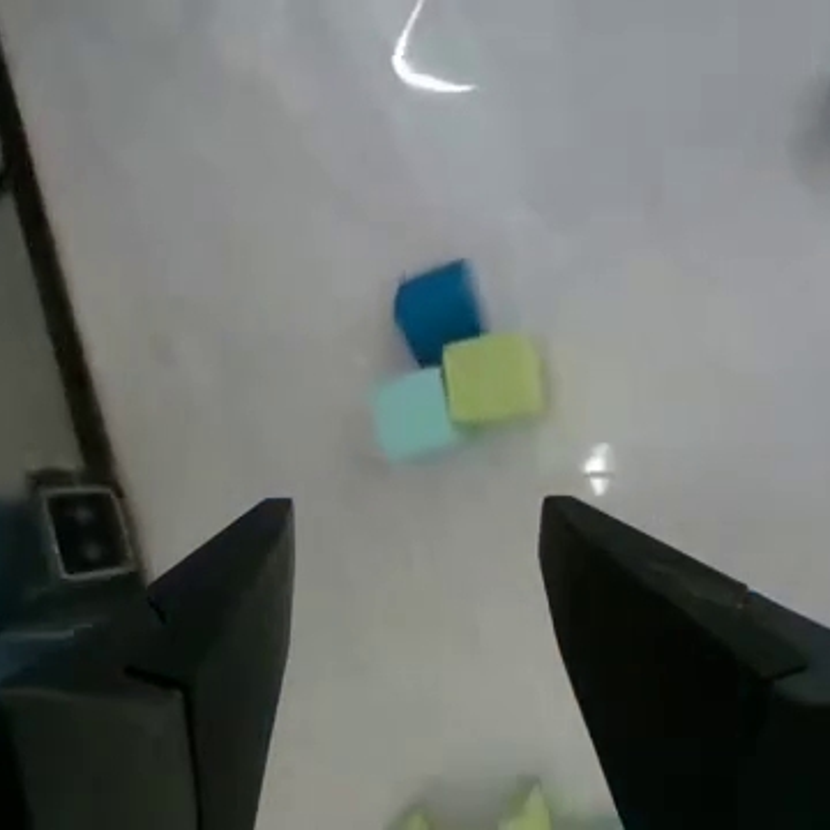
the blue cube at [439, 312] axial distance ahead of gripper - 199 mm
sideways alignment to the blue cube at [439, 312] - Right 18 mm
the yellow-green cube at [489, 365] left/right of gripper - Right
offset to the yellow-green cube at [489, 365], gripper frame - Right 34 mm, down 23 mm, forward 166 mm
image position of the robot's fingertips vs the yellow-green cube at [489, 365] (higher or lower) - Lower
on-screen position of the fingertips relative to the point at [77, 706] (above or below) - Above
